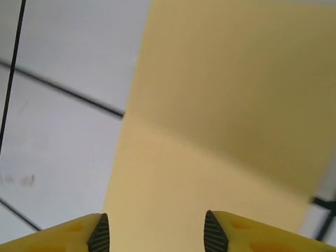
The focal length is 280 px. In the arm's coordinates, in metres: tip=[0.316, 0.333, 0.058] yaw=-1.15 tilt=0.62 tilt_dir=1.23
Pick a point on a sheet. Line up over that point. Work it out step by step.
Sheet: at (228, 114)
Going straight down, the gripper lands at: (201, 190)
Gap right in the picture ≈ 0.014 m
Gap up in the picture ≈ 0.036 m
Picture right, in the arm's axes = (cos(yaw), sin(yaw)) = (cos(-1.15), sin(-1.15)) = (0.408, -0.913)
Picture up, in the arm's axes = (-sin(yaw), cos(yaw)) = (0.913, 0.408)
Move = gap right · picture right + gap up · picture up = 0.014 · (0.408, -0.913) + 0.036 · (0.913, 0.408) = (0.039, 0.002) m
Target = tip + move = (0.316, 0.333) + (0.039, 0.002) = (0.355, 0.335) m
Length of the move = √(0.039² + 0.002²) = 0.039 m
Lined up before the move (within 0.02 m)? 0.039 ≥ 0.02, so no
